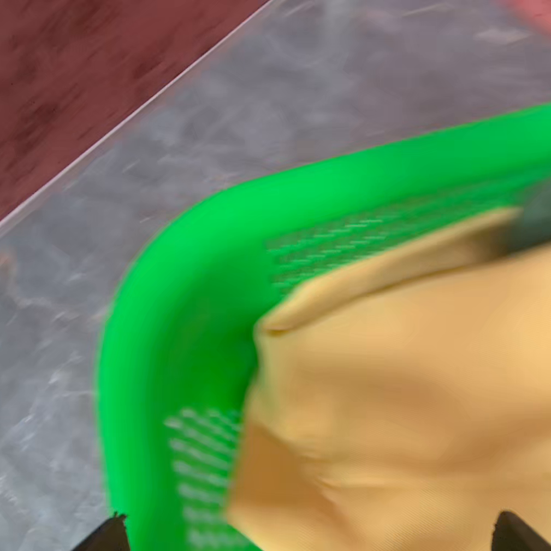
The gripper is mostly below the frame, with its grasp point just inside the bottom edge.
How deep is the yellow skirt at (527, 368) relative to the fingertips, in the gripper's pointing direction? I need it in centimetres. around 7.2 cm
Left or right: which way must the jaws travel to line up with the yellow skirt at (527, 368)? right
